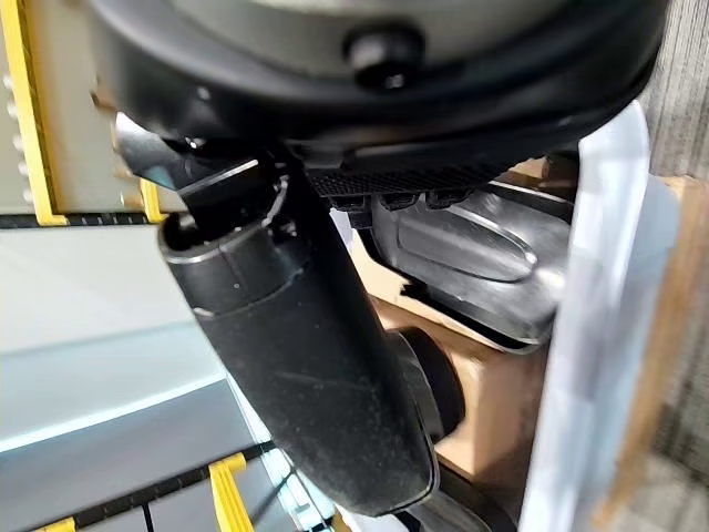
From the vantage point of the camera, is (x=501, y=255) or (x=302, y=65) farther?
(x=501, y=255)

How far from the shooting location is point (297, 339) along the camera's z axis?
67 mm

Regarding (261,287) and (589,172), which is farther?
(589,172)

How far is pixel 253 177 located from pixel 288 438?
59mm

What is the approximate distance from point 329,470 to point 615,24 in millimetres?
102

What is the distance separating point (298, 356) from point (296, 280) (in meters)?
0.016

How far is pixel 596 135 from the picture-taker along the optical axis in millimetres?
170

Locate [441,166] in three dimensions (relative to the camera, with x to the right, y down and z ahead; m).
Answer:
(0.019, -0.024, 0.072)

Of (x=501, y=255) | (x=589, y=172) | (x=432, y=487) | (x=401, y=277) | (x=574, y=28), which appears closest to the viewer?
(x=574, y=28)

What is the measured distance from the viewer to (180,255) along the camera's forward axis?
6.1cm

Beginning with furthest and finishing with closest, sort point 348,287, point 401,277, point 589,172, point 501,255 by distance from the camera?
1. point 401,277
2. point 501,255
3. point 589,172
4. point 348,287

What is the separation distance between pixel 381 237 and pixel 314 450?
0.371 metres

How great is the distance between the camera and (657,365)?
17.61 inches

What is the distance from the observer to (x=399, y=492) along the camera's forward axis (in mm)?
95

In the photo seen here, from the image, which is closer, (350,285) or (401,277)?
(350,285)

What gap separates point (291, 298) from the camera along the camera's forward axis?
0.211 feet

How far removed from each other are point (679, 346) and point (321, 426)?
638 mm

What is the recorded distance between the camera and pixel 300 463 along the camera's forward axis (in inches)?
3.31

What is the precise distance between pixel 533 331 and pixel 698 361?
0.419m

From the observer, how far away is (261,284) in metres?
0.062

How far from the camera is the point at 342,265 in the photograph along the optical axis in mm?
72

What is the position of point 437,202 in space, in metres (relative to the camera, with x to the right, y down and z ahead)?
(0.033, -0.030, 0.132)

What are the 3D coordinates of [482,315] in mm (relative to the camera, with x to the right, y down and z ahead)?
(130, 38, 335)
